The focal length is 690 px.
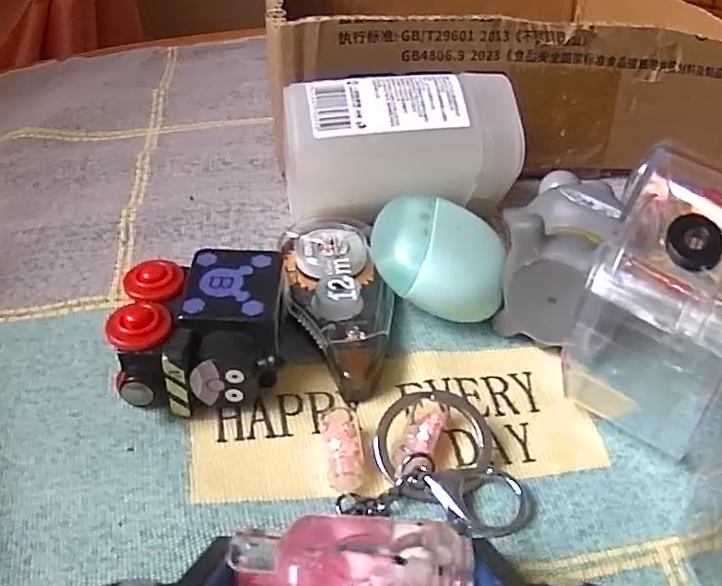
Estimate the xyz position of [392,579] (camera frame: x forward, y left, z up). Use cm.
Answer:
(12.0, -0.6, -5.3)

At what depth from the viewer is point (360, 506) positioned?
17.4 cm

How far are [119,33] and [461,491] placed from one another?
2.533ft

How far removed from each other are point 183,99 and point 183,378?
0.253m

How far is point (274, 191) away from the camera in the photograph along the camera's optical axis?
0.305 m

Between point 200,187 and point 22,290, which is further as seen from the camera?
point 200,187

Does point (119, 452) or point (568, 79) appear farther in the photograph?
point (568, 79)

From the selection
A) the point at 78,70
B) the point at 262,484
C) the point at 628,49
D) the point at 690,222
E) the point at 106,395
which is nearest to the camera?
the point at 690,222

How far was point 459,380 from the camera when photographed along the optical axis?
0.697ft

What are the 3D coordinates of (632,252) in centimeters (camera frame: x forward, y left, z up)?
(15.4, -6.4, 1.1)

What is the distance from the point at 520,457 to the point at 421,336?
56 millimetres

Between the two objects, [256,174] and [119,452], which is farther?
[256,174]

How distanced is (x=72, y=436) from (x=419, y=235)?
12.6 cm

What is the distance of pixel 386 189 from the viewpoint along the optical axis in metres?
0.245

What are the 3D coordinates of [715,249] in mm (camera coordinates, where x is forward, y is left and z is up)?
(149, -84, 13)

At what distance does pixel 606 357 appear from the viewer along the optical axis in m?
0.166

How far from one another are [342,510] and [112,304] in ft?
0.398

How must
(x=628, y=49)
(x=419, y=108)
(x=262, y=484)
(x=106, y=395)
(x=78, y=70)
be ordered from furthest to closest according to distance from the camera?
(x=78, y=70) > (x=628, y=49) > (x=419, y=108) > (x=106, y=395) > (x=262, y=484)

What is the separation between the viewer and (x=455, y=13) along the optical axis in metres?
0.501

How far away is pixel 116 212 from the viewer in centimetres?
28.4

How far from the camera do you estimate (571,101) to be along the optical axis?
0.971ft

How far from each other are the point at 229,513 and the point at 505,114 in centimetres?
16.4

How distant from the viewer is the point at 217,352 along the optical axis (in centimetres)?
19.0
